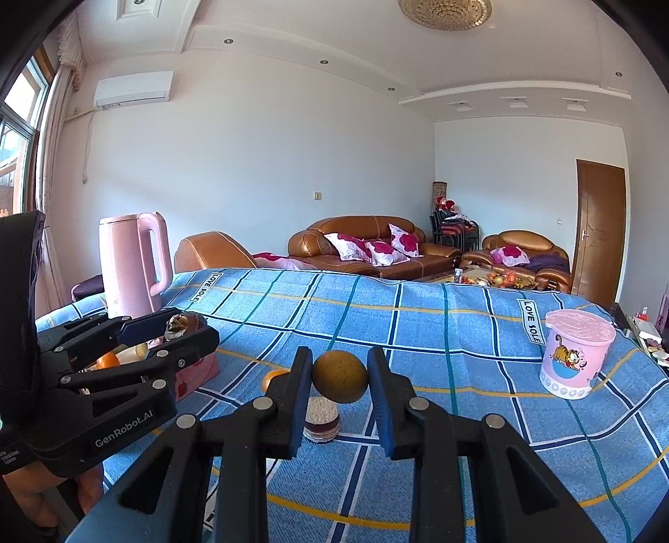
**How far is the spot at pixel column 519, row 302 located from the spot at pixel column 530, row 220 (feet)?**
12.6ft

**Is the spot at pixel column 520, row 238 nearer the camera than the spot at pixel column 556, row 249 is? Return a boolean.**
false

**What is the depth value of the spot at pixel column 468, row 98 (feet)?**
8.7ft

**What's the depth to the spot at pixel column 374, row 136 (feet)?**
10.3ft

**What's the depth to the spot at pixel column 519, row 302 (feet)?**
1.2ft

